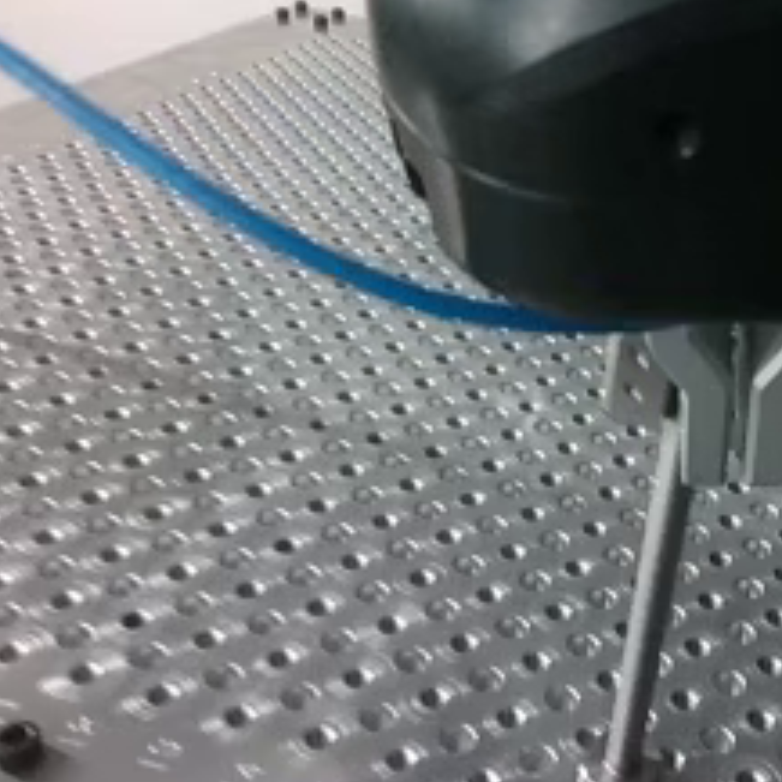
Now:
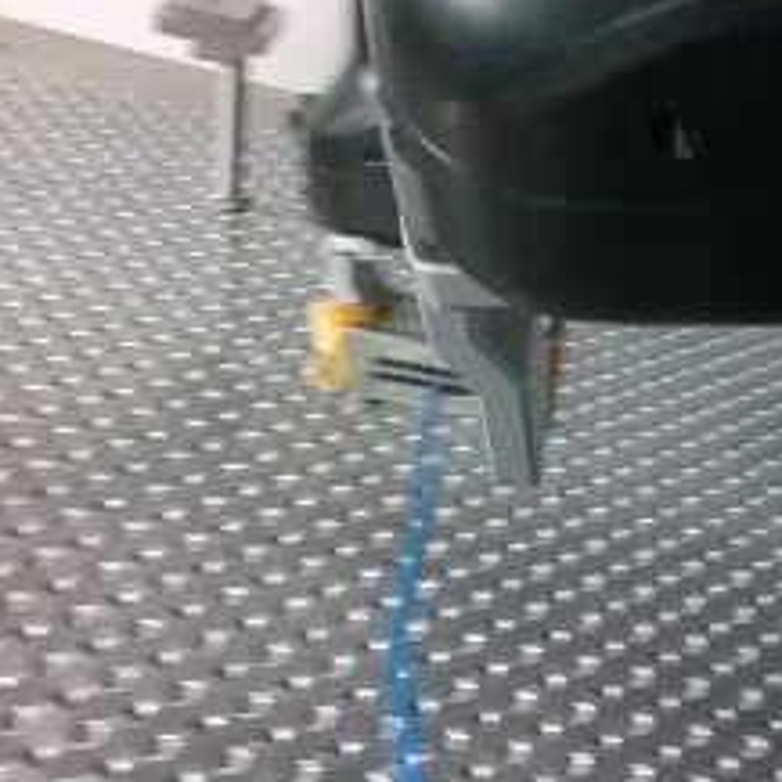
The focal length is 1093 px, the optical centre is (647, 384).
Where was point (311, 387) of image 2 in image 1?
hidden
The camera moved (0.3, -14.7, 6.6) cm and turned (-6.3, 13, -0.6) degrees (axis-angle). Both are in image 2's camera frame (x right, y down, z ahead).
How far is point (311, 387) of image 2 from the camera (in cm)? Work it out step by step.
Match in image 1: hidden, so can't triangulate
Depth ≈ 46.7 cm
